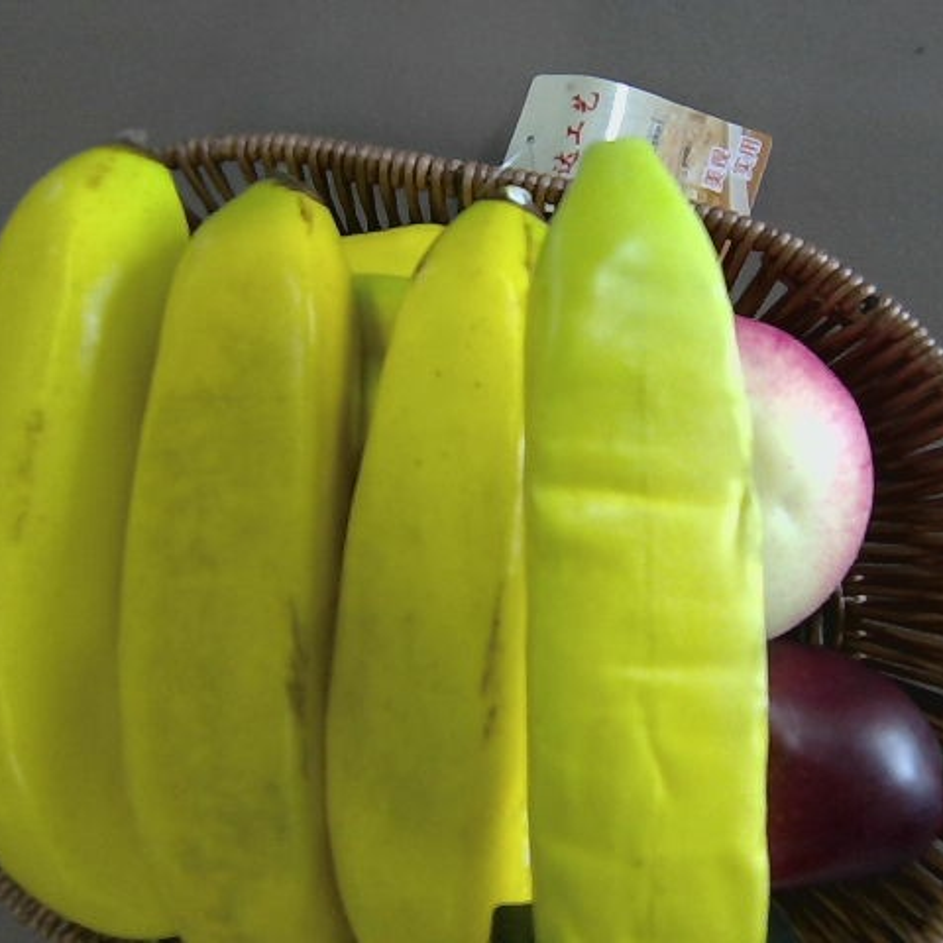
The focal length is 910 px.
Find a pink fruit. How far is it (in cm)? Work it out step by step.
Pixel: (812, 446)
Edges: (798, 340), (825, 600)
Size in the image = sqrt((825 - 798)**2 + (600 - 340)**2) = 261 px
Physical size ~ 5.8 cm
Depth = focal length * physical size / size in the image = 910 * 5.8 / 261 = 20.2 cm
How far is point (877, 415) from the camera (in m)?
0.23
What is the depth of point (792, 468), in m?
0.18
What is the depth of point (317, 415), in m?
0.17
